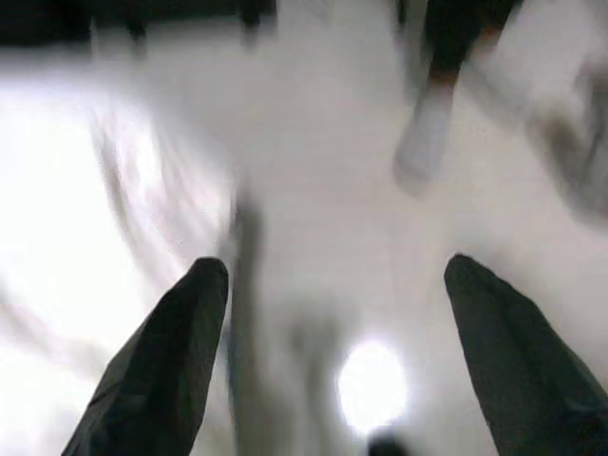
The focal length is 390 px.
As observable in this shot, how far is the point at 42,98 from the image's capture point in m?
0.357

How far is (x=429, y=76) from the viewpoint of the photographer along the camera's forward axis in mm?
815

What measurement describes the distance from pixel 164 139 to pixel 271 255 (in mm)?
477

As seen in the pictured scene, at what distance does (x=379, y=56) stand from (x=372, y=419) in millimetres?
813

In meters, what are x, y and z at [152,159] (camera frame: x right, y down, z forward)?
(-0.139, -0.061, 0.349)

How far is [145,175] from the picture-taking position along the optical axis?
1.101ft

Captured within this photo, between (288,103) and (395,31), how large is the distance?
0.340m

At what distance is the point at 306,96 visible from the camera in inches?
36.87

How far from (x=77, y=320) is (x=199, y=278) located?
218 mm

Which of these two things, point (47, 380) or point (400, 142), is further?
point (400, 142)

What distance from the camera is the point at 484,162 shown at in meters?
0.844

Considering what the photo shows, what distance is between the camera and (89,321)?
0.262m

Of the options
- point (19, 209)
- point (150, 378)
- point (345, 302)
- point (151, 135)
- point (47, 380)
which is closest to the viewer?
point (150, 378)

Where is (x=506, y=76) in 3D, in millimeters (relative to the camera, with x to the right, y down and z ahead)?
(447, -337, 861)

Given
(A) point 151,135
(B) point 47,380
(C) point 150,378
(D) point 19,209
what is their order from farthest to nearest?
(A) point 151,135, (D) point 19,209, (B) point 47,380, (C) point 150,378

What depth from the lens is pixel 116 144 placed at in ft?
1.114

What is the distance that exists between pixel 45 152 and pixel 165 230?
12.0 centimetres

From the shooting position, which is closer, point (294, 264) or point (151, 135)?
point (151, 135)

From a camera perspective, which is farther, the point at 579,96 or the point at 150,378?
the point at 579,96

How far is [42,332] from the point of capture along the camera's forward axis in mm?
253

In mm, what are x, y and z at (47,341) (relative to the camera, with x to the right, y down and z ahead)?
(-167, 73, 249)

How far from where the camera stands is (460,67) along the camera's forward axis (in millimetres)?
779

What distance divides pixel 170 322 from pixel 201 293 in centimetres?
1.2
